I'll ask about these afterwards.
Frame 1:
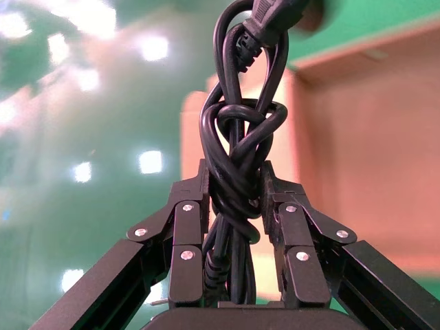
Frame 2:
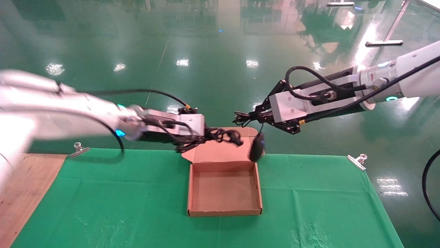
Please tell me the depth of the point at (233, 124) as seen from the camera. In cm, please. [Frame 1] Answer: The range from the camera to the point at (233, 124) is 14.5 cm.
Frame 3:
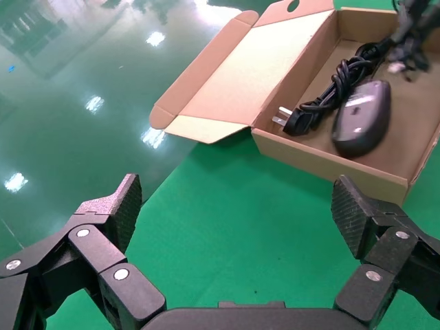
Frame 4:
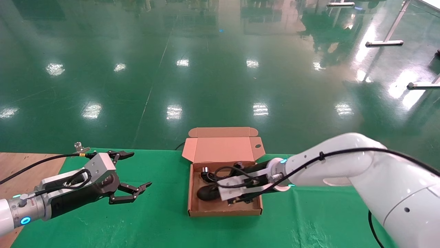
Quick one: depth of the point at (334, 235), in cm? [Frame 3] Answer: The estimated depth of the point at (334, 235) from the camera is 32.2 cm.
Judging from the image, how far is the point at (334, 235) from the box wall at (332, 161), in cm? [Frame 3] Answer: The straight-line distance between the point at (334, 235) and the box wall at (332, 161) is 8.2 cm.
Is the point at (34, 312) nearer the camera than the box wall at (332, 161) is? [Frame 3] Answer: yes
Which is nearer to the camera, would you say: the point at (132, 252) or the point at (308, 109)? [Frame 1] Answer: Depth-wise, of the point at (132, 252) and the point at (308, 109), the nearer is the point at (132, 252).
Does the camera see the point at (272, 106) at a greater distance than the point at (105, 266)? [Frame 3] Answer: yes
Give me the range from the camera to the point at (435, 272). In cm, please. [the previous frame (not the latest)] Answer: From where the picture was taken, the point at (435, 272) is about 9.7 cm away.
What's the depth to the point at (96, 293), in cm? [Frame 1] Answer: Relative to the camera, the point at (96, 293) sits at a depth of 8.1 cm.
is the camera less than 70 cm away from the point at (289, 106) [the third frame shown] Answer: yes
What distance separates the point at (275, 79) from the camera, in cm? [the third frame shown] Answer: The distance between the lens and the point at (275, 79) is 39.1 cm.
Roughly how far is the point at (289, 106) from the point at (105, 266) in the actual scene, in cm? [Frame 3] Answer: The point at (289, 106) and the point at (105, 266) are 36.1 cm apart.
